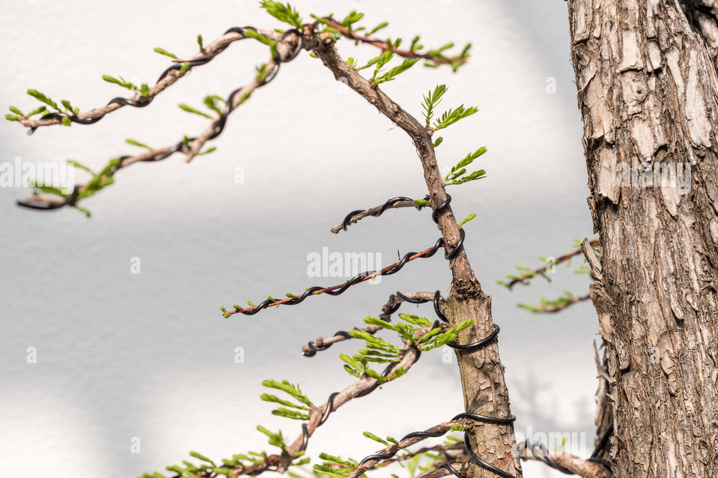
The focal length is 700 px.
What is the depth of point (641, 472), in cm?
41.0
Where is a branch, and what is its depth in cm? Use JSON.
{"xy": [291, 449], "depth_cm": 32.2}
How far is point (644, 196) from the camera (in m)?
0.410
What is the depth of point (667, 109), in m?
0.410
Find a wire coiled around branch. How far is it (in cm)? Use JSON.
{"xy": [184, 142], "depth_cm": 28.0}
